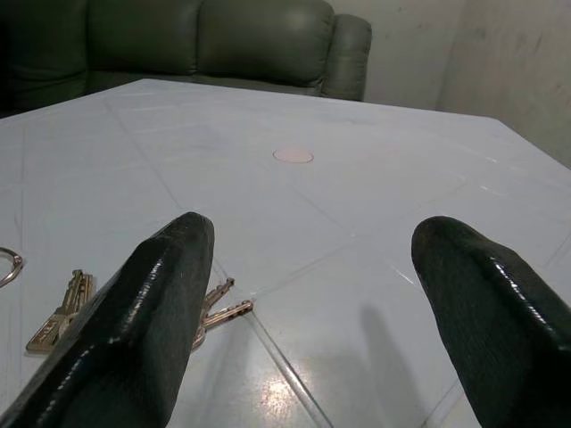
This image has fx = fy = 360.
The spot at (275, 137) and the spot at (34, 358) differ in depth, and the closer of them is the spot at (34, 358).
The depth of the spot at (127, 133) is 46 cm.
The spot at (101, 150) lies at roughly 40 cm from the camera.
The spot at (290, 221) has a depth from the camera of 30 cm.
